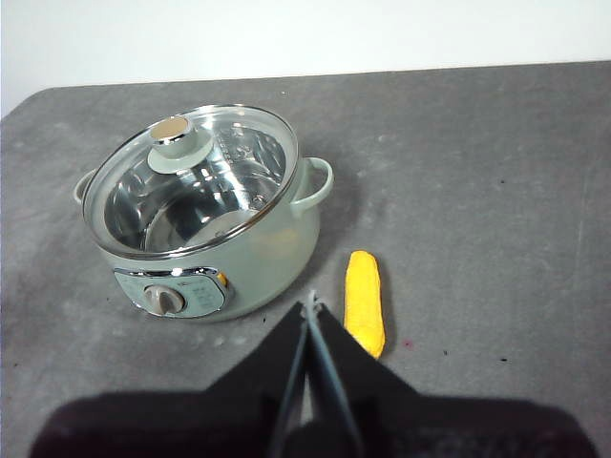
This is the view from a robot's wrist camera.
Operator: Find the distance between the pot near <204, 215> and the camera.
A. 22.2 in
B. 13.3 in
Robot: A
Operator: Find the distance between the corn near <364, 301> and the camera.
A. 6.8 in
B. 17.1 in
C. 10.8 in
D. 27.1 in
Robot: B
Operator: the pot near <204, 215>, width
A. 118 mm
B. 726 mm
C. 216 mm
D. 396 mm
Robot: C
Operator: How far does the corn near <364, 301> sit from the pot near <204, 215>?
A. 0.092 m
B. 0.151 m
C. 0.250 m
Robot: C
